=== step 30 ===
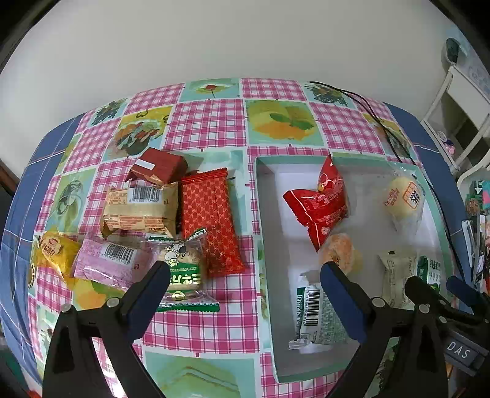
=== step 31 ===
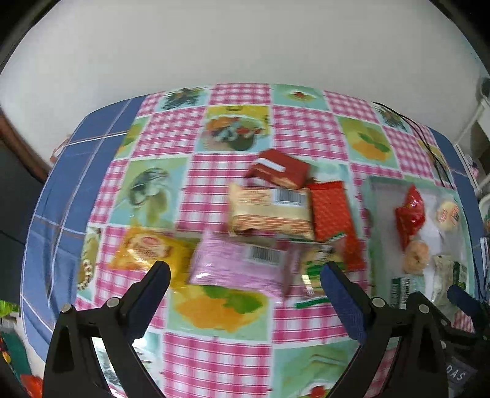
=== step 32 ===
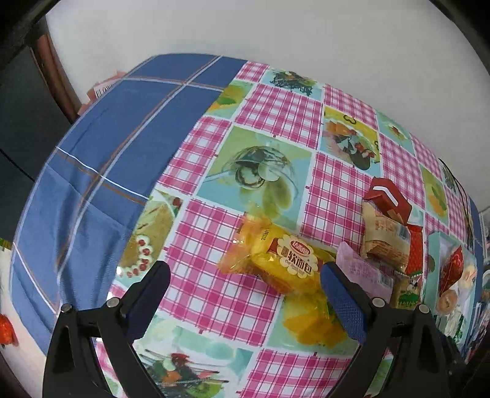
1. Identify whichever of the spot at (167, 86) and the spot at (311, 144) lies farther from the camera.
The spot at (167, 86)
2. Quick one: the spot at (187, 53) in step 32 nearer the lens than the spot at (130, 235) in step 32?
No
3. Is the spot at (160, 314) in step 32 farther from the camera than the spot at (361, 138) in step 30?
No
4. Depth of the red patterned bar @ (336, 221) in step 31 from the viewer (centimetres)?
21cm
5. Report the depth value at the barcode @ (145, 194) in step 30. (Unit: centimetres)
18cm
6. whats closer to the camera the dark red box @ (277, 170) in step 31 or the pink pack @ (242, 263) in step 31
The pink pack
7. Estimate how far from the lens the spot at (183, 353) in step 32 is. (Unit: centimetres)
14cm
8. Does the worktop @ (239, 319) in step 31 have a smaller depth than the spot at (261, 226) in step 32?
No
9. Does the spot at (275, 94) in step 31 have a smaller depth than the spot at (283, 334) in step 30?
No
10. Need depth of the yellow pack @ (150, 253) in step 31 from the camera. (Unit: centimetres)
17cm
